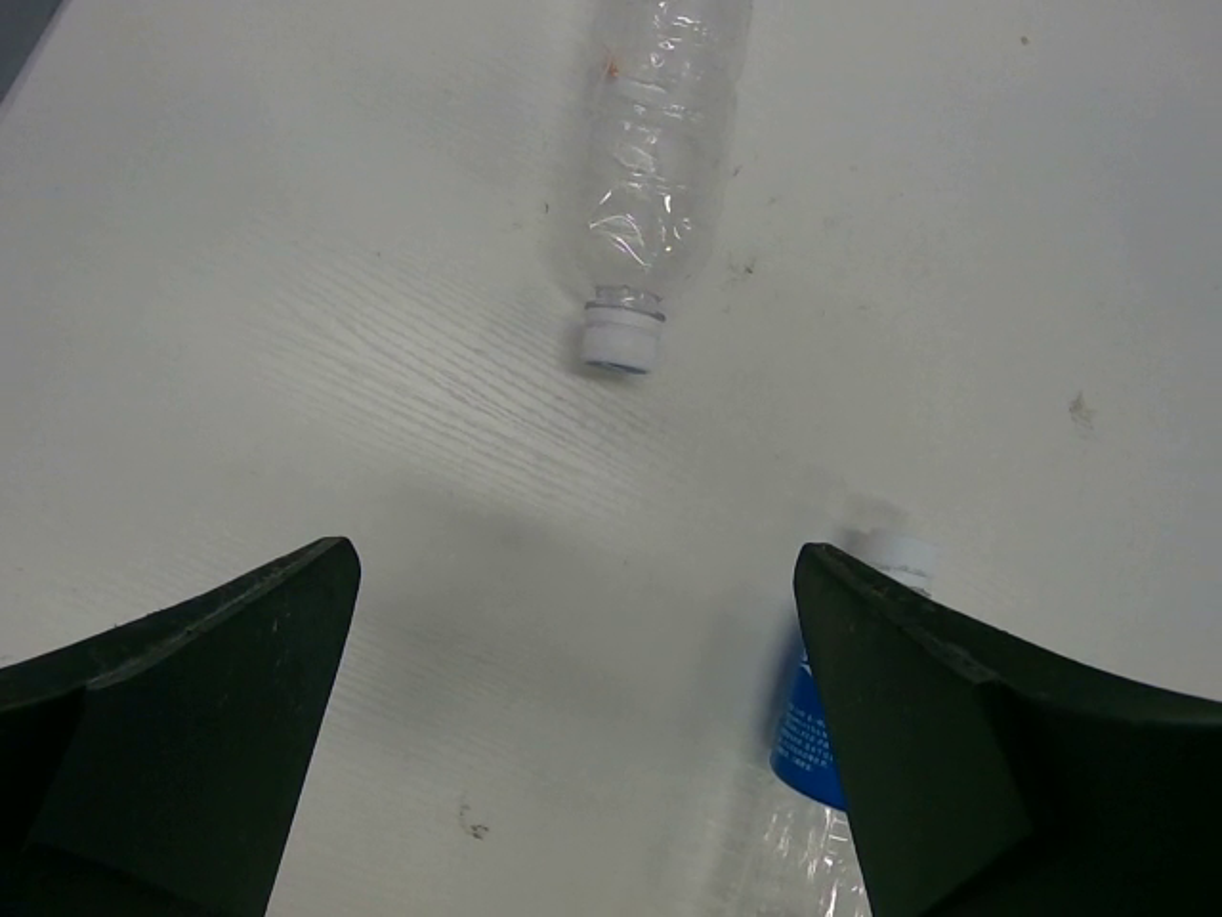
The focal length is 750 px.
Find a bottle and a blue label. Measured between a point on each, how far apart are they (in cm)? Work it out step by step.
Bottle: at (652, 191), depth ≈ 32.8 cm
Blue label: at (804, 763), depth ≈ 30.0 cm
Difference in the image plane ≈ 24.8 cm
Depth difference = 32.8 - 30.0 = 2.8 cm
Total distance = √(difference in the image plane² + depth difference²) = √(24.8² + 2.8²) = 25.0 cm
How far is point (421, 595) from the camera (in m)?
0.310
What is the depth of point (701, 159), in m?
0.333
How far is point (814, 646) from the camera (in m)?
0.138
